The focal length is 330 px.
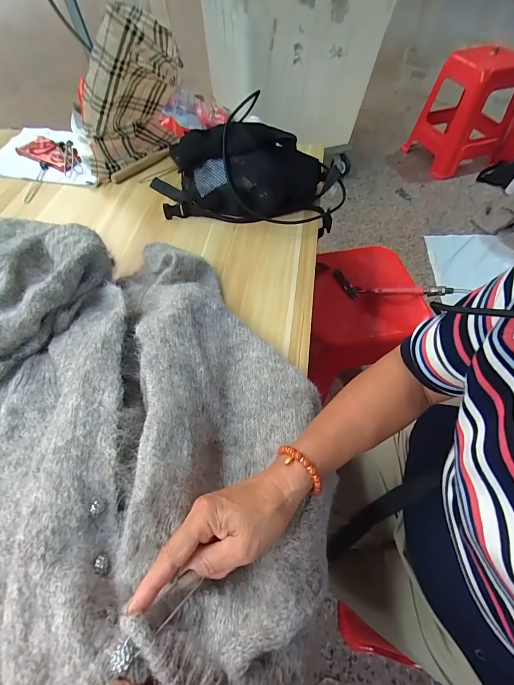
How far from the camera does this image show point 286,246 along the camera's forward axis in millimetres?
583

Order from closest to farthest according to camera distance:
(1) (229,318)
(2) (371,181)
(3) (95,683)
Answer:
(3) (95,683), (1) (229,318), (2) (371,181)

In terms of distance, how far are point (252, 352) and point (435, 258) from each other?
1480 millimetres

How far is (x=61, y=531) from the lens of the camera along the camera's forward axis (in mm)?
294

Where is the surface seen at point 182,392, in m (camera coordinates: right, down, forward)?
(-0.081, 0.054, 0.357)

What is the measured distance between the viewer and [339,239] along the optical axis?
5.283 feet

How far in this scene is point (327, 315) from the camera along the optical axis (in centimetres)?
75.1

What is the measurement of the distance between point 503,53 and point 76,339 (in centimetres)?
273.1

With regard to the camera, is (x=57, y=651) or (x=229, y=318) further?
(x=229, y=318)

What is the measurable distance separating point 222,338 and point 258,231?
0.26 meters

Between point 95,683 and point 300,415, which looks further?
point 300,415

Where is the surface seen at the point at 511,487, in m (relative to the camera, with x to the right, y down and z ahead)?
(0.189, 0.107, 0.244)

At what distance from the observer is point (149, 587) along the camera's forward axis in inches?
9.92

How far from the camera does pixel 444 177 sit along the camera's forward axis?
194.0cm

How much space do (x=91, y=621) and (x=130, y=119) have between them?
86.2cm

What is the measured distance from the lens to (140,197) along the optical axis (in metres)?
0.68

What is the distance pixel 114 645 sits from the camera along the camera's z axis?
0.24 meters

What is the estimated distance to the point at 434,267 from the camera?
1566 mm

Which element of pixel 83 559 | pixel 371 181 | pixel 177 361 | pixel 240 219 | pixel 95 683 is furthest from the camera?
pixel 371 181

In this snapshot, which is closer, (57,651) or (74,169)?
(57,651)

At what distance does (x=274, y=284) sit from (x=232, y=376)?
0.19 metres

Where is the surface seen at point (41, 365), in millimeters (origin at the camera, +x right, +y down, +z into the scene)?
(-293, 31, 445)

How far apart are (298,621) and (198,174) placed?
0.63 meters
